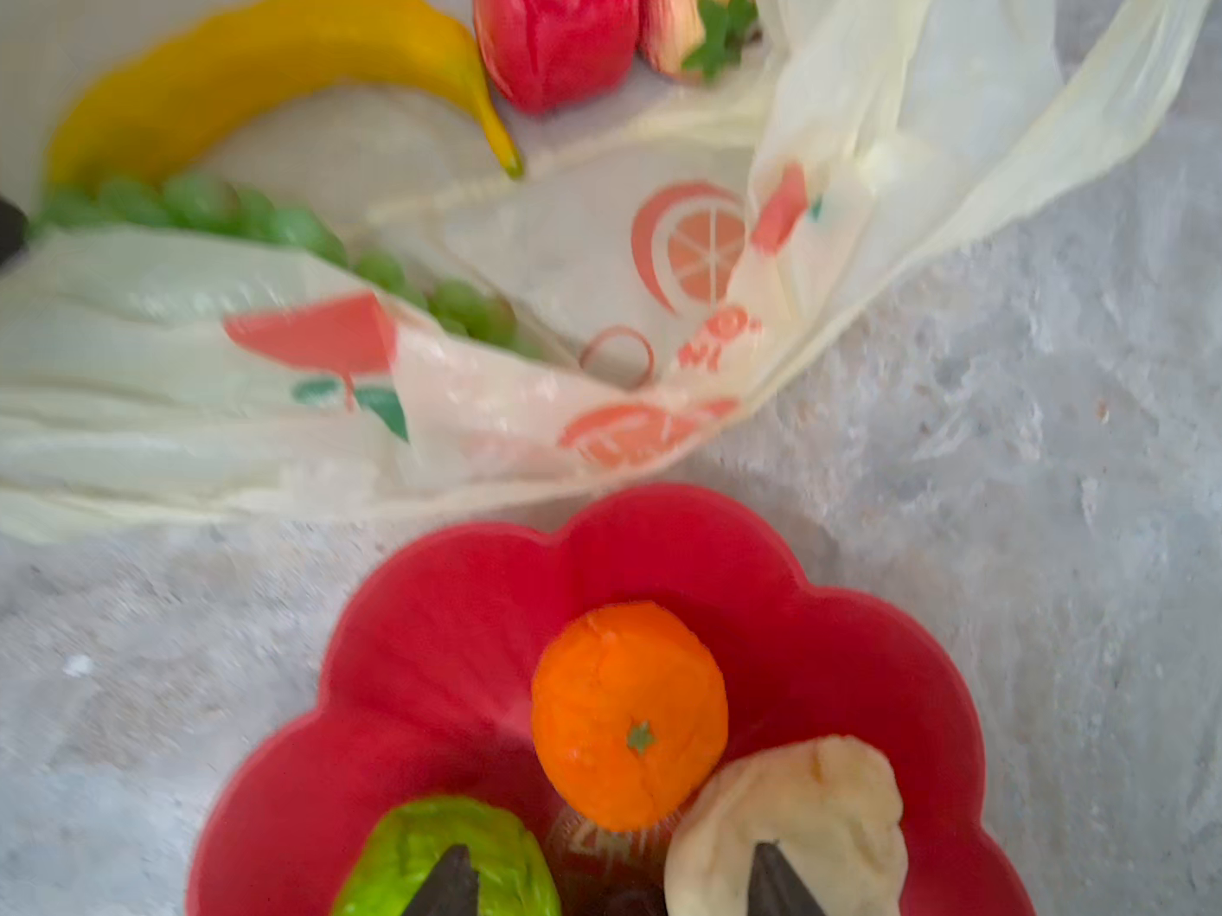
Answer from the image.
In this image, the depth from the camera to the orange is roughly 176 mm.
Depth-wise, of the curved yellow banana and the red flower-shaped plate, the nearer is the red flower-shaped plate.
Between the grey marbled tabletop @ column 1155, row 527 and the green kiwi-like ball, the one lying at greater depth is the grey marbled tabletop.
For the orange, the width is 62 mm.
